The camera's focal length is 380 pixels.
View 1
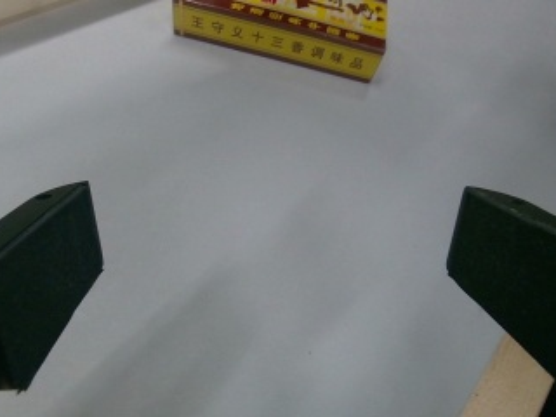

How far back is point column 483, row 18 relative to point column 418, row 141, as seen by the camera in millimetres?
around 85 mm
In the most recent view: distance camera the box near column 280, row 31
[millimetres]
around 210 mm
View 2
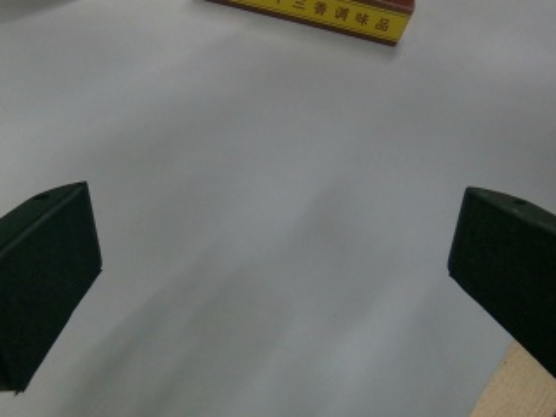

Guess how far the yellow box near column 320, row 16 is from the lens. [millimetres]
around 212 mm
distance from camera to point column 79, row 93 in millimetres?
around 167 mm
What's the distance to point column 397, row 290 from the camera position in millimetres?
around 149 mm
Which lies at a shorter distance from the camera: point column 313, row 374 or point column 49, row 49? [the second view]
point column 313, row 374
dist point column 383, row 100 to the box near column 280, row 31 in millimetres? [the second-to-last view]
around 71 mm
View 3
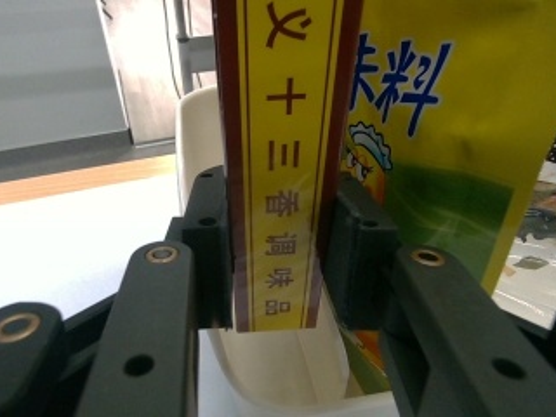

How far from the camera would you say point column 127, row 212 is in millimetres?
around 250 mm
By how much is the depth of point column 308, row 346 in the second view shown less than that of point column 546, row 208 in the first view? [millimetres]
75 mm
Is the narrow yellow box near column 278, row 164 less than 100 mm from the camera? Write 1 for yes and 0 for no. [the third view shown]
1
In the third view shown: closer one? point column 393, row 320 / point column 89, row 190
point column 393, row 320
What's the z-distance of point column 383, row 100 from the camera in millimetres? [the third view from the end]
around 226 mm
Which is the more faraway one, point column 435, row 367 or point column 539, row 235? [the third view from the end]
point column 435, row 367
